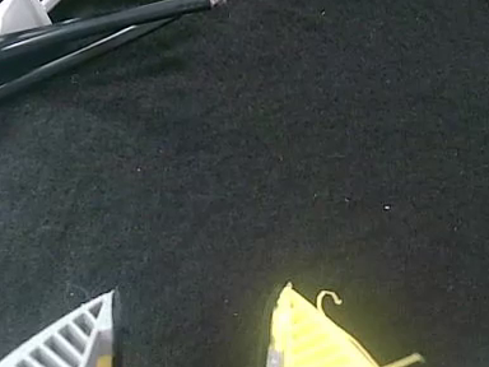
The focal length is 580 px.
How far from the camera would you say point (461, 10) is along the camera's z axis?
0.879 feet

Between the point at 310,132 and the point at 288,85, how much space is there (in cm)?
2.2

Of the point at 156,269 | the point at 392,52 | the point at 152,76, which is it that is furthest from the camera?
the point at 392,52

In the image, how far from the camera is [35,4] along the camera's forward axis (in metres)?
0.20

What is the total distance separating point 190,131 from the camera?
8.44 inches

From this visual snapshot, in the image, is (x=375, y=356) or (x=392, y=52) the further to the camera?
(x=392, y=52)

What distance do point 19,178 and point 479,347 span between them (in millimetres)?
164

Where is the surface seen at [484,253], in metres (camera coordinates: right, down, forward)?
(0.084, 0.025, 0.215)

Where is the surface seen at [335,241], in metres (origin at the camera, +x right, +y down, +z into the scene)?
(0.032, 0.020, 0.206)

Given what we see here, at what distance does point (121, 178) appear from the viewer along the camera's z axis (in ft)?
0.66

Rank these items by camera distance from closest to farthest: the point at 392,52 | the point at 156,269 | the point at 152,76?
the point at 156,269 < the point at 152,76 < the point at 392,52

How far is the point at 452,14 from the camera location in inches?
10.46

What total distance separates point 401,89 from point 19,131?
0.15m

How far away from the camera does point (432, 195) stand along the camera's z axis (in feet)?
0.73

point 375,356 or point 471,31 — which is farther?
point 471,31

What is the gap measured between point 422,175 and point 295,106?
5.3cm

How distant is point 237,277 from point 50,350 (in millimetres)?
99

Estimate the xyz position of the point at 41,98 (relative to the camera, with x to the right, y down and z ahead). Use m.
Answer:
(-0.074, -0.031, 0.207)

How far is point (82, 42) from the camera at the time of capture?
0.21 metres

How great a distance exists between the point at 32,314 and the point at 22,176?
0.05 meters

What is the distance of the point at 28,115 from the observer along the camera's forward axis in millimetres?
203

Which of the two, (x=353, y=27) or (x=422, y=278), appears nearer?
(x=422, y=278)

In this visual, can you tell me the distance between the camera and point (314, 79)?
23.6 cm
